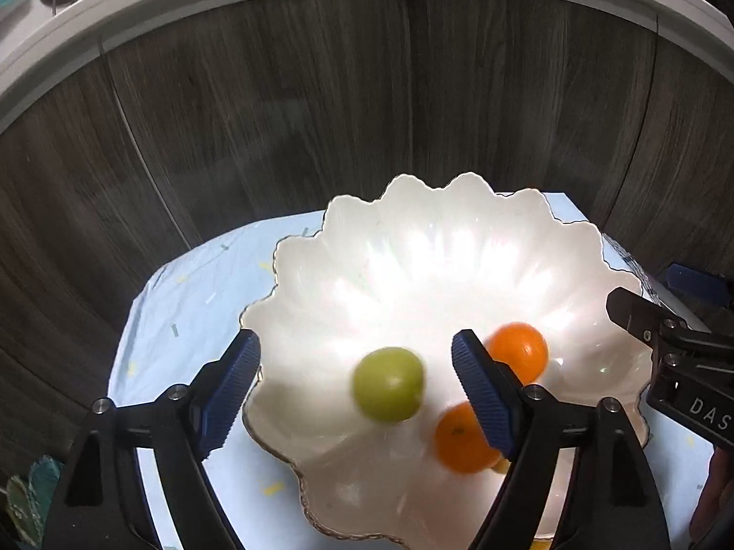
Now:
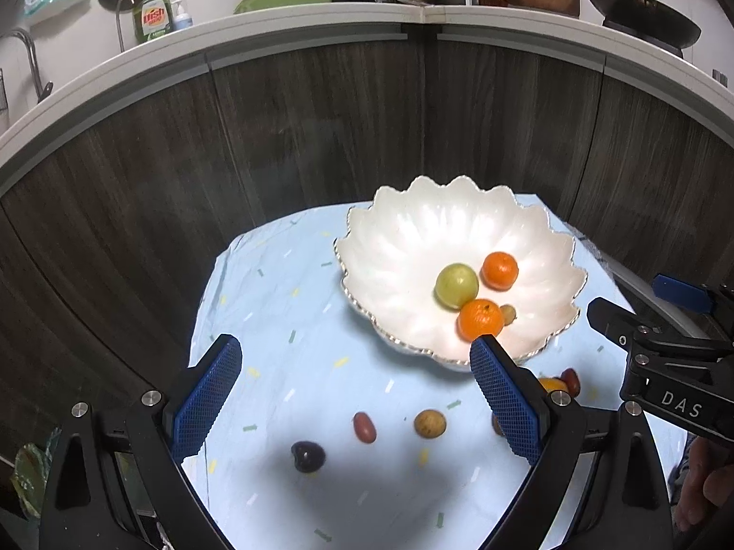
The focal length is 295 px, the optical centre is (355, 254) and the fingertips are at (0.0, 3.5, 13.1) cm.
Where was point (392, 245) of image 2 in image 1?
[357, 290]
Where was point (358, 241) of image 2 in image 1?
[293, 293]
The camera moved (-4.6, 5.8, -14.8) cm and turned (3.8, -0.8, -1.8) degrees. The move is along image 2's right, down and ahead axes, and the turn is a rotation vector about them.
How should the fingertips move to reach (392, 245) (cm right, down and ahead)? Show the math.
Same point in image 1: (357, 290)
Lens distortion: small
Without the rotation = (357, 290) rotated by (-3.8, 0.8, 1.8) degrees = (360, 310)
Parallax in y = 310 − 245 = 65 px
Pixels from centre = 310 − 254 = 56 px
Depth = (focal length × move down − pixels from centre × move ahead) / parallax = (295 × 5.8 − 56 × (-14.8)) / 65 = (1711 − (-828.8)) / 65 = 2539.8 / 65 = 39.1 cm
Right of the camera = (x − centre x) × depth / focal length = (392 − 355) × 39.1 / 295 = 4.9 cm
Down from the camera = (y − centre y) × depth / focal length = (245 − 254) × 39.1 / 295 = -1.2 cm
Offset = (right, down, depth) − fingertips = (4.9, -1.2, 39.1) − (0.0, 3.5, 13.1) = (4.9, -4.7, 26.0) cm
Between the fingers? no
